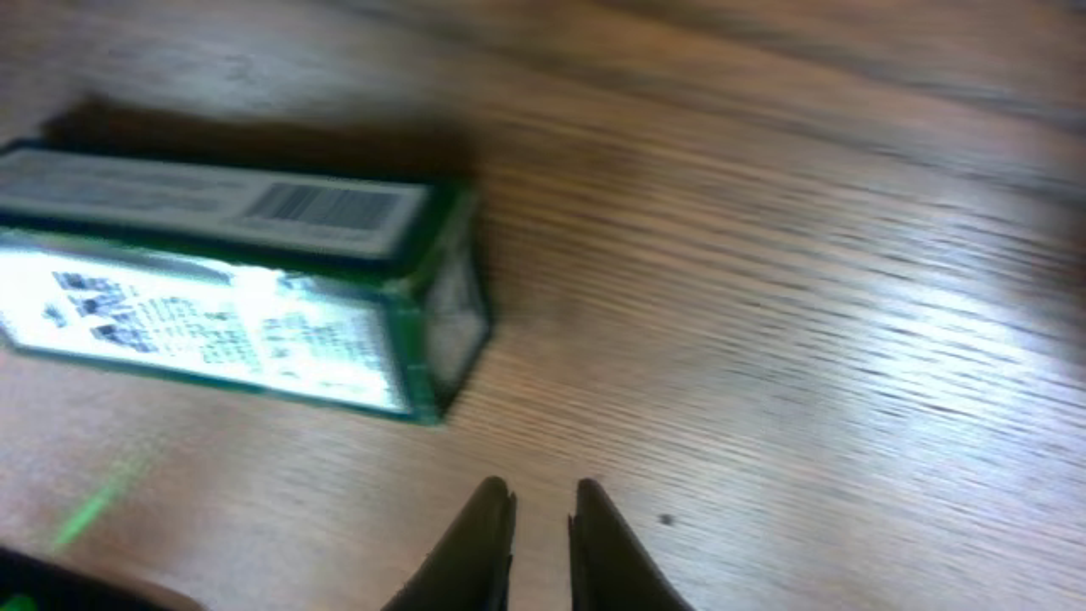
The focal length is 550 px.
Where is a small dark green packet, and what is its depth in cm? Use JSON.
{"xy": [258, 280], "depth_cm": 8.0}
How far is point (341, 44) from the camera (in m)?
0.083
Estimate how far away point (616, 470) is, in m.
0.128
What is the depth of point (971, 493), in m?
0.104
